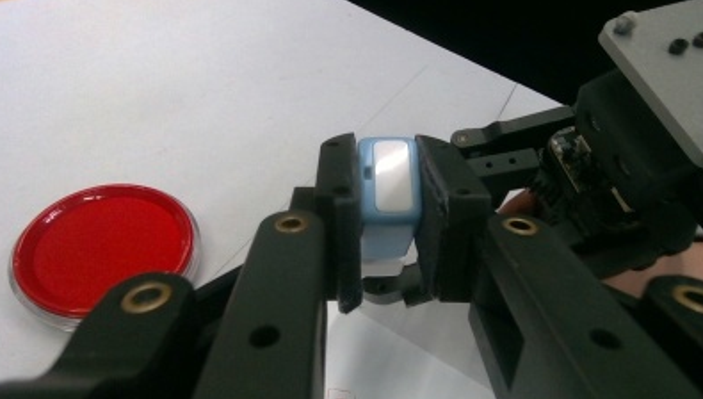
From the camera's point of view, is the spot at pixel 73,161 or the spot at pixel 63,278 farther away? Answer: spot at pixel 73,161
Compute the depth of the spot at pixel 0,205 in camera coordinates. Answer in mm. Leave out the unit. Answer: 203
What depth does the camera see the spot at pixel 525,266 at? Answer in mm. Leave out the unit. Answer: 66
